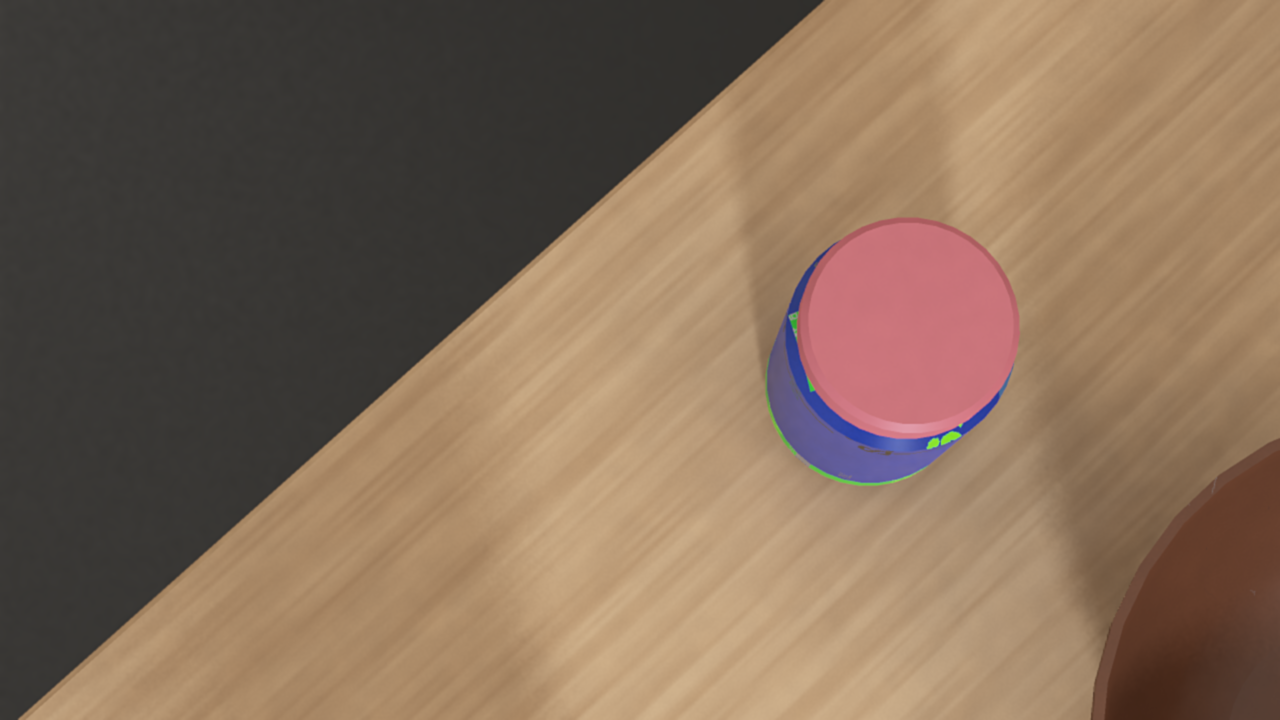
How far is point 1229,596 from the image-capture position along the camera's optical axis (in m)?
0.611

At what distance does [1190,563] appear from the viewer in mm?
592

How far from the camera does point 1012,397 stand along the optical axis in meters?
0.636

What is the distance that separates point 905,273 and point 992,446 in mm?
120

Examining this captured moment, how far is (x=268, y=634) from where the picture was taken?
622mm

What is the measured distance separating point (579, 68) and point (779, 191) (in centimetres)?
70.5

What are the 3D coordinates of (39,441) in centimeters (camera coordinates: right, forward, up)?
(-38.1, 128.9, -5.2)

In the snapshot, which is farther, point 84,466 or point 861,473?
point 84,466

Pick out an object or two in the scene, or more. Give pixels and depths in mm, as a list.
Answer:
- jar (891, 350): 528 mm

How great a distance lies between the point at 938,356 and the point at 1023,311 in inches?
4.78

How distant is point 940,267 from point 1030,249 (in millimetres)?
121

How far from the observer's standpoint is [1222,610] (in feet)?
2.006

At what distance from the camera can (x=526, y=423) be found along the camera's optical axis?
63.4cm

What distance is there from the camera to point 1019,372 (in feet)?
2.091

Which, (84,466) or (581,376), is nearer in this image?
(581,376)

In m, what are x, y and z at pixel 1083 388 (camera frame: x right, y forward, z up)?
(0.139, 0.637, -0.009)

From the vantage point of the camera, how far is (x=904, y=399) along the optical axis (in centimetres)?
52.6

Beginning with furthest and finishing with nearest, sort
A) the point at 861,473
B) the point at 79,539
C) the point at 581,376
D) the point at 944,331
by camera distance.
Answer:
the point at 79,539 → the point at 581,376 → the point at 861,473 → the point at 944,331
